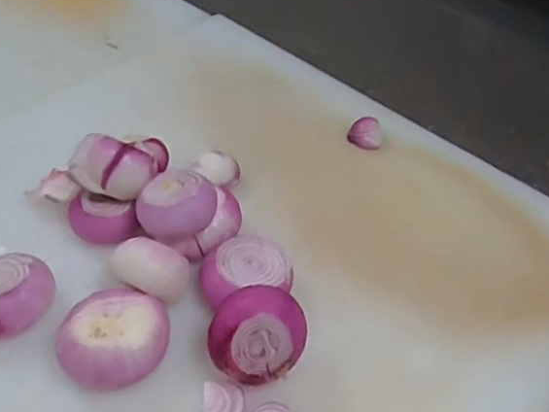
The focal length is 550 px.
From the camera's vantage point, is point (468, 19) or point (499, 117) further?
point (468, 19)

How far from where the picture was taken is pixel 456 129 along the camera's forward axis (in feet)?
6.230

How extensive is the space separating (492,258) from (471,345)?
0.118 meters

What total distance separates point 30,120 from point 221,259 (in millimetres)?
388

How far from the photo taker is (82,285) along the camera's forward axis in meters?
0.666

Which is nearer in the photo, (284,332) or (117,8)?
(284,332)

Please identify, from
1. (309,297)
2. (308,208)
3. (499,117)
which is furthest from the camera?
(499,117)

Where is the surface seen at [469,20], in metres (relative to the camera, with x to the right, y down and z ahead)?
(0.795, -0.754, 2.156)

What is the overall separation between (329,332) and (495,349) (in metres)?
0.181

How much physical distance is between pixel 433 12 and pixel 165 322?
1.606 meters

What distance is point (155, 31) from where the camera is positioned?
955 mm

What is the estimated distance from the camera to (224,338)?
1.702ft

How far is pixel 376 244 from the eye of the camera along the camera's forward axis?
68.1 centimetres

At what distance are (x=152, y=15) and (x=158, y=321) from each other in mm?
628

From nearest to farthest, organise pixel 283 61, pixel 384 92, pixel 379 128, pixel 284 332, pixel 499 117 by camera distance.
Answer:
pixel 284 332 → pixel 379 128 → pixel 283 61 → pixel 499 117 → pixel 384 92

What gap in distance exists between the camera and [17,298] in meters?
0.569

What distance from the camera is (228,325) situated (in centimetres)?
51.5

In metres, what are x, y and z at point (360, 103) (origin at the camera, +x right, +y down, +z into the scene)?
(0.135, -0.159, 0.840)

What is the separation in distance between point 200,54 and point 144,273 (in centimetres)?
47.0

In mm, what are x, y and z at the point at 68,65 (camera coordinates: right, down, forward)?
(-320, -220, 876)

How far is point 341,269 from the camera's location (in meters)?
0.665

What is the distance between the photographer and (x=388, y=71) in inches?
77.51

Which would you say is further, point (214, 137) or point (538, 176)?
point (538, 176)
